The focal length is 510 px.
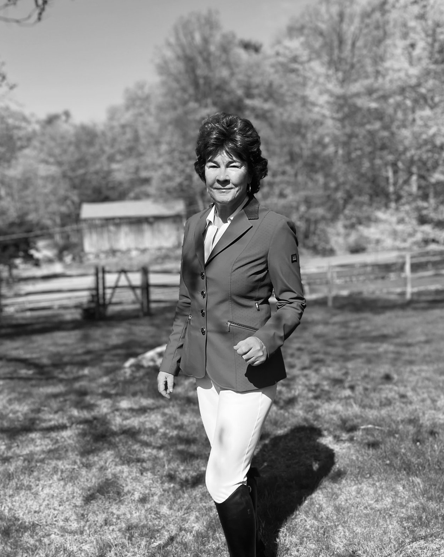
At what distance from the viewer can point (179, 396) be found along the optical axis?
6.17 meters

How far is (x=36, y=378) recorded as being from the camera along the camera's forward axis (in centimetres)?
735

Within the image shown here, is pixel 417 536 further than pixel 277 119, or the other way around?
pixel 277 119

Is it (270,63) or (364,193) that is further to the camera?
(270,63)

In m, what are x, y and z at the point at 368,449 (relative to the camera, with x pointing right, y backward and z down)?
(1.26, -4.37, 1.47)

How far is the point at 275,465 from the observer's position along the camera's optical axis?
168 inches

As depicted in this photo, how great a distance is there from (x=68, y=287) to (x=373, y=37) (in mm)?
24852

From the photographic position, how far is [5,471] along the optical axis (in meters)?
4.18

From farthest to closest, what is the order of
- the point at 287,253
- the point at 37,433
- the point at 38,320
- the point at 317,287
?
1. the point at 317,287
2. the point at 38,320
3. the point at 37,433
4. the point at 287,253

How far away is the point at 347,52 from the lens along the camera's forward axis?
33.3 m

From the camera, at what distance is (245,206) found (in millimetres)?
2683

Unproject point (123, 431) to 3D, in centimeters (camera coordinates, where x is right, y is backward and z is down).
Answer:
(-98, -505, 152)

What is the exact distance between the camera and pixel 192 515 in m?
3.57

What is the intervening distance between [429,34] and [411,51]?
43.6 inches

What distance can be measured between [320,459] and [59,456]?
7.45 ft

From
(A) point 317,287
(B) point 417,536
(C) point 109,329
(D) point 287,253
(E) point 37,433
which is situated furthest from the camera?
(A) point 317,287

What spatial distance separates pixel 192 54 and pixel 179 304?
1464 inches

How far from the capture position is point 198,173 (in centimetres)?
298

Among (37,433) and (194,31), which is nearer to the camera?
(37,433)

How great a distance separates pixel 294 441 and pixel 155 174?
36.4 metres

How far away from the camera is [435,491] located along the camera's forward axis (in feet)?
11.8

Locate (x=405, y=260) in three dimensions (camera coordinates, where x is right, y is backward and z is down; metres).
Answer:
(6.88, -19.11, -0.67)

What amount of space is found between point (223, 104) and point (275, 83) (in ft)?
15.2
